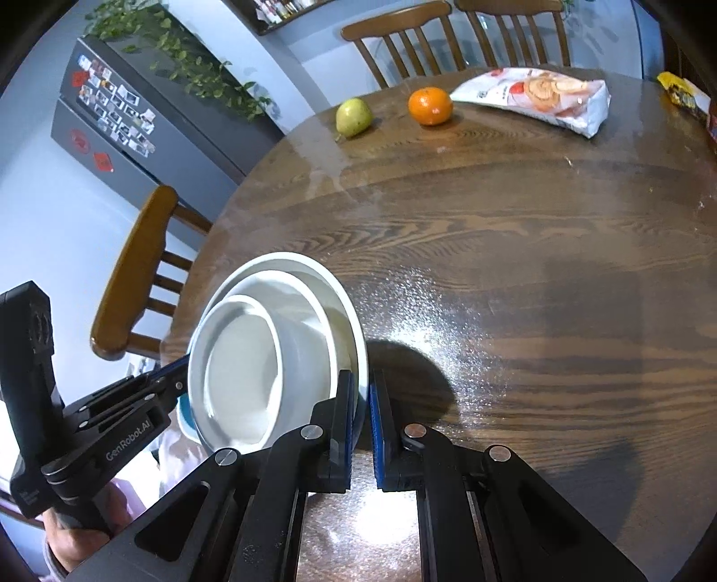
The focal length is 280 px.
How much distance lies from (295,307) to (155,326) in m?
1.61

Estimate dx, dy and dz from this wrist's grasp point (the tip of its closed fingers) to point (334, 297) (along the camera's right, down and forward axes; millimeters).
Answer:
(-12, -41, 7)

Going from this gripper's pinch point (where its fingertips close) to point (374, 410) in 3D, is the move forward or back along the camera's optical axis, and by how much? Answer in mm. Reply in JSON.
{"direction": "back", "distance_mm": 37}

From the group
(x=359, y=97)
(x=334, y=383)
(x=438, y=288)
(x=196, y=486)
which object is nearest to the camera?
(x=196, y=486)

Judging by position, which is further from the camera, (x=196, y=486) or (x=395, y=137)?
(x=395, y=137)

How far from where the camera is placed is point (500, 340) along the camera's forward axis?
175mm

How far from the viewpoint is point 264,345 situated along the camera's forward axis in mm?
156

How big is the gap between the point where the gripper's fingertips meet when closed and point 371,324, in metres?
0.10

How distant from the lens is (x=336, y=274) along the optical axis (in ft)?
0.89

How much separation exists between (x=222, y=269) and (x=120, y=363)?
4.843ft

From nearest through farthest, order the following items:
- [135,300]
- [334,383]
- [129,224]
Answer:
[334,383] < [135,300] < [129,224]

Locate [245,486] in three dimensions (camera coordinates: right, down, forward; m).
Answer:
(-0.031, 0.050, 0.061)

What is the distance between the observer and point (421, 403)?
0.18 meters

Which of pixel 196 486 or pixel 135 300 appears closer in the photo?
pixel 196 486

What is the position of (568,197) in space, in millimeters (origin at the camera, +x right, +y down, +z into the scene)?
(196, -102, 185)

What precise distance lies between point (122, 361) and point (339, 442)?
1790 millimetres

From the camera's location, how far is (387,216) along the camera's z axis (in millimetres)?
274

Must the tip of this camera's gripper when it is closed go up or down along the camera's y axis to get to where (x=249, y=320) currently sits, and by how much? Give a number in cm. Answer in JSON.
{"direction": "up", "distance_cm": 2.9}

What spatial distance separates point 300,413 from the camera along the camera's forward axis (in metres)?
0.11

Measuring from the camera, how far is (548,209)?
192 millimetres

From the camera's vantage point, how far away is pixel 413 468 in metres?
0.07

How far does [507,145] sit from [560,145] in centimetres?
6.6

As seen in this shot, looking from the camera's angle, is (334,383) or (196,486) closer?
(196,486)

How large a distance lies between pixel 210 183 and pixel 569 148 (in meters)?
1.31

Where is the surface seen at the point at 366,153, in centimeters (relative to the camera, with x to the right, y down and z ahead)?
(1.5, -21.4, 34.4)

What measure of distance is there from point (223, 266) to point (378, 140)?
0.30 metres

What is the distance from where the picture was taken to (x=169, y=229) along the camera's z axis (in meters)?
1.43
